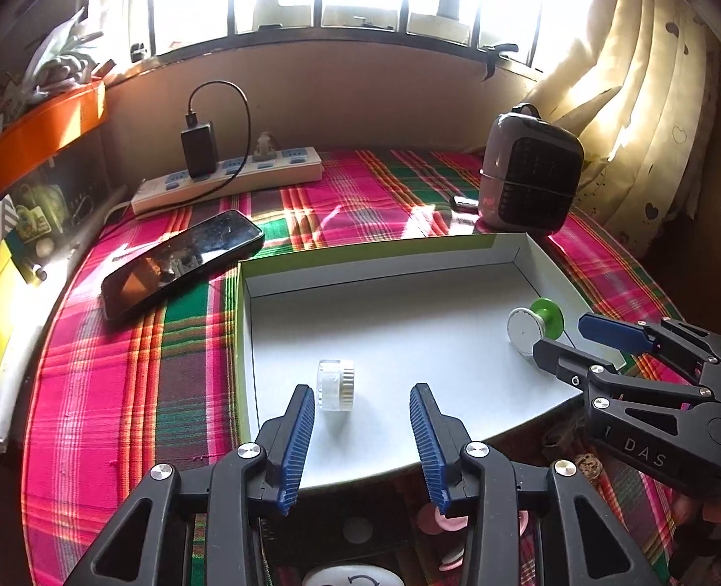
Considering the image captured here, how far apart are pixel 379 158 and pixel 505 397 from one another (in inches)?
15.76

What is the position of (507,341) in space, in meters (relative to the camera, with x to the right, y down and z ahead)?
(0.106, 0.034, 0.198)

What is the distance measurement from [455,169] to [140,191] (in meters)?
0.467

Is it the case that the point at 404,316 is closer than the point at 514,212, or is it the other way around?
the point at 404,316

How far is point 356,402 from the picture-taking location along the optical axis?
6.37 inches

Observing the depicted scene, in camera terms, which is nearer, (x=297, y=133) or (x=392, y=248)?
(x=392, y=248)

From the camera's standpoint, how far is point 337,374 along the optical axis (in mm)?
144

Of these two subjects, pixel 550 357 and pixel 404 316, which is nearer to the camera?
pixel 550 357

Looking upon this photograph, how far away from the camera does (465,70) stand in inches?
16.11

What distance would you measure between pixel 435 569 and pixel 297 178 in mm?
393

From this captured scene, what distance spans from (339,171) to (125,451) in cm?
39.4

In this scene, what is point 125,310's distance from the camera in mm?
186

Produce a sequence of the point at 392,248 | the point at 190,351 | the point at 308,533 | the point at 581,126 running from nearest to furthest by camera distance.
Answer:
1. the point at 308,533
2. the point at 190,351
3. the point at 392,248
4. the point at 581,126

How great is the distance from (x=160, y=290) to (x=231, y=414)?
4.93 inches

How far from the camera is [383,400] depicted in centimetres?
16.3

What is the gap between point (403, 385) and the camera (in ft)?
0.560

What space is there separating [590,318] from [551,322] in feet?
0.100

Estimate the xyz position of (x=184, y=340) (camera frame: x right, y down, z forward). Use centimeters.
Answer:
(-12.4, 3.2, 18.4)

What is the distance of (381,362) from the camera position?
18.2 cm

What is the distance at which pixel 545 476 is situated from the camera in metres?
0.062

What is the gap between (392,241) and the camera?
0.213m

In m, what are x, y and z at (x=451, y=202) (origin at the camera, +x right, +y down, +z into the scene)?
(0.111, -0.113, 0.350)

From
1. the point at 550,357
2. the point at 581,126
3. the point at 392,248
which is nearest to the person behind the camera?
the point at 550,357
